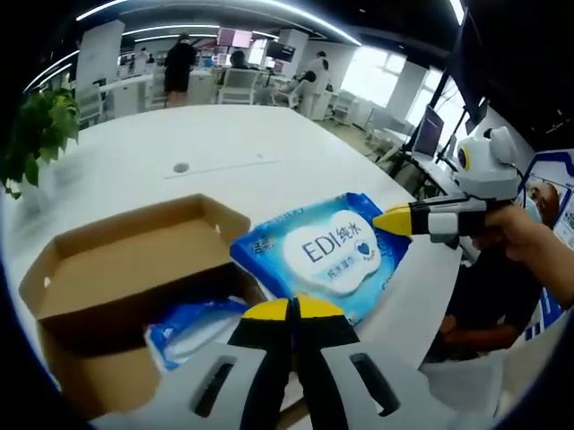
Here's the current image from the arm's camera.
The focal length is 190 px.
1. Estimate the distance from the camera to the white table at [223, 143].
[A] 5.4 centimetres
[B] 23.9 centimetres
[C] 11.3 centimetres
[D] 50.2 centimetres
D
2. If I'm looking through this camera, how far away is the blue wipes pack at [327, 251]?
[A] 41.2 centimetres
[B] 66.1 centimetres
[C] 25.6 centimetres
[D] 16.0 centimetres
D
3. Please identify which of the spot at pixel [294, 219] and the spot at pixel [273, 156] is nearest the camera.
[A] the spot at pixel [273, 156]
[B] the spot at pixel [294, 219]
B
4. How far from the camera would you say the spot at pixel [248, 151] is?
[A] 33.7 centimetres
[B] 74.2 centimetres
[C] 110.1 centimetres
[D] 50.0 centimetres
D
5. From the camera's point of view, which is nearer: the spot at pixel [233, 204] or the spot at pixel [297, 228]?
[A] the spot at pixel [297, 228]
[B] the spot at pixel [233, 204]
A
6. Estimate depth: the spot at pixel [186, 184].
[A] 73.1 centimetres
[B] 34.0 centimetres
B
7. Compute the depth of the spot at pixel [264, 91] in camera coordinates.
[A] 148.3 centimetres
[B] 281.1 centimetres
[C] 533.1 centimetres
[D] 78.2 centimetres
B
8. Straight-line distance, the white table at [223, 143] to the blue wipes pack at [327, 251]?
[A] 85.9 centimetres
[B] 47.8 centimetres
B
